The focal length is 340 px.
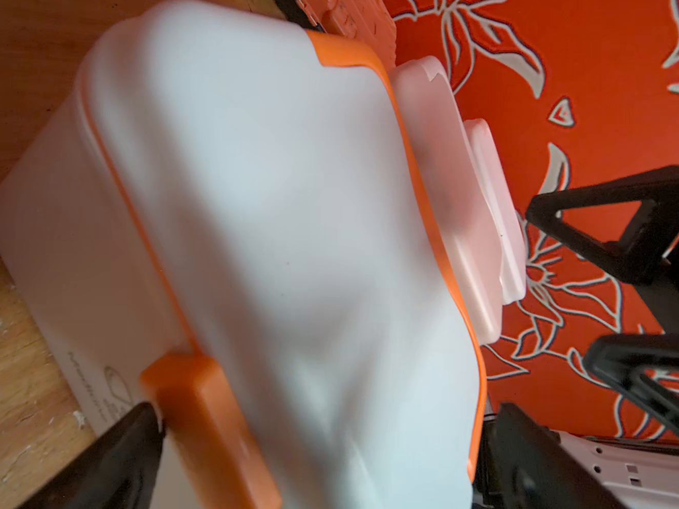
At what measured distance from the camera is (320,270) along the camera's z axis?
0.340 feet

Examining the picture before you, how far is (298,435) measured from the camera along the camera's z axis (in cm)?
9.3

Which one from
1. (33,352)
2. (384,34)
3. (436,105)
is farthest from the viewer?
(384,34)

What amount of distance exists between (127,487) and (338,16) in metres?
0.428

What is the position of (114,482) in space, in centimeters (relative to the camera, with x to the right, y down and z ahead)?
(-5.0, 4.7, 7.9)

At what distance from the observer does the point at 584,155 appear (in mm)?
542

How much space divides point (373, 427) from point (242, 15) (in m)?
0.123

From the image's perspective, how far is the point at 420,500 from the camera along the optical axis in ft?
0.419

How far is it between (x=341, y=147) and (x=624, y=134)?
0.583 metres

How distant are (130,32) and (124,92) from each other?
1.4cm

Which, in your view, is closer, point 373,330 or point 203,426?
point 203,426

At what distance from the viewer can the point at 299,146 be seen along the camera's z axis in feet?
0.342

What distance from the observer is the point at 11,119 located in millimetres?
164

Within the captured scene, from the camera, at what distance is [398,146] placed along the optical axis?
0.585 feet

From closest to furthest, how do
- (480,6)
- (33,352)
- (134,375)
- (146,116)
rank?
(146,116), (134,375), (33,352), (480,6)

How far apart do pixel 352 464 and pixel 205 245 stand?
2.73 inches

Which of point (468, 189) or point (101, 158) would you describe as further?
point (468, 189)

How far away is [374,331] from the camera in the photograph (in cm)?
12.4

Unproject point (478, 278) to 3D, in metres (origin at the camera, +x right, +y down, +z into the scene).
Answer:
(0.102, 0.015, 0.261)

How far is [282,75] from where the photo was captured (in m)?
0.102

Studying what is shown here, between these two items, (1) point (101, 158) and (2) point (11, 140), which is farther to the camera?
(2) point (11, 140)

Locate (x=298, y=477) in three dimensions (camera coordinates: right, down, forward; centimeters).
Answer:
(-1.1, 5.5, 9.6)

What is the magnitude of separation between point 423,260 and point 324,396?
0.099 metres
